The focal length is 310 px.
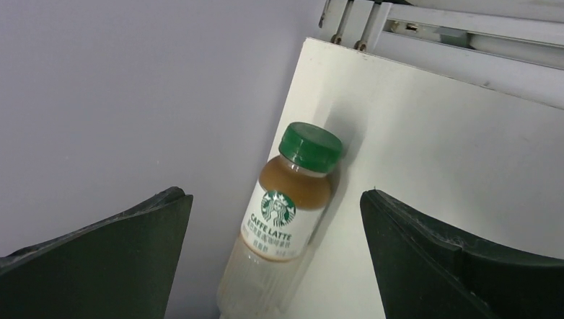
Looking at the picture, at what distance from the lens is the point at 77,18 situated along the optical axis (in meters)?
0.19

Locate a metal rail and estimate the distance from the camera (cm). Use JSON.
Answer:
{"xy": [469, 25], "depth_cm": 17.3}

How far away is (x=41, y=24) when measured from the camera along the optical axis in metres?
0.18

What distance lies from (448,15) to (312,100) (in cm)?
10.9

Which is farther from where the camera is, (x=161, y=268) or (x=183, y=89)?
(x=183, y=89)

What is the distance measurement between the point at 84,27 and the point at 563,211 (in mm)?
266

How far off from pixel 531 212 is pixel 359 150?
0.329 feet

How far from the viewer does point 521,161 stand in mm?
137

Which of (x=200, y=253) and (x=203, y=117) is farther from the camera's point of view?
(x=200, y=253)

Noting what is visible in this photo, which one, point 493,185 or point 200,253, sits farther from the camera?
point 200,253

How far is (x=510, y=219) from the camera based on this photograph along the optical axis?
0.456 feet

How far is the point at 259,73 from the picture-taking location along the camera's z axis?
10.54 inches

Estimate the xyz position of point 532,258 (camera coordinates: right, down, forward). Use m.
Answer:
(0.053, 0.021, 0.066)

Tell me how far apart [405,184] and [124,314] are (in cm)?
15.3

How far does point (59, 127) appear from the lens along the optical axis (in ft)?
0.69

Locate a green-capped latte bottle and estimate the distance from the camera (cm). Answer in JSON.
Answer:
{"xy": [288, 227], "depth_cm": 21.0}

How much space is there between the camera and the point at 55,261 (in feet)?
0.21

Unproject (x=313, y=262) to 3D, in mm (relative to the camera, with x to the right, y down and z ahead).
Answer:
(24, 80, 245)

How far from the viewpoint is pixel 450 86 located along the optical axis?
0.16 meters
